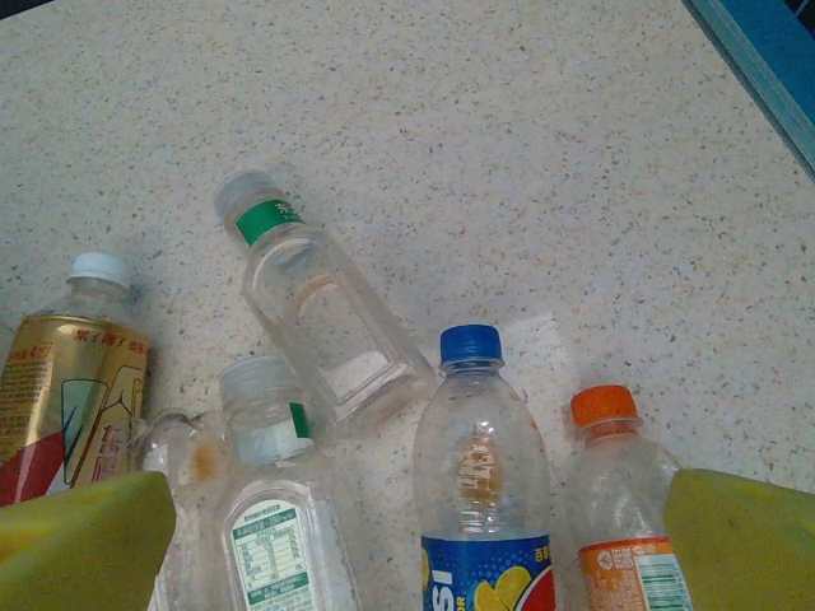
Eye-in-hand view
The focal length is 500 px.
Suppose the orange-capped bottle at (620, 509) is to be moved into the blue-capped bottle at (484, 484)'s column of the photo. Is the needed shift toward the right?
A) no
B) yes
A) no
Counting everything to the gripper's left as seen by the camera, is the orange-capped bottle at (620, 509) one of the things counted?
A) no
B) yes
A) no
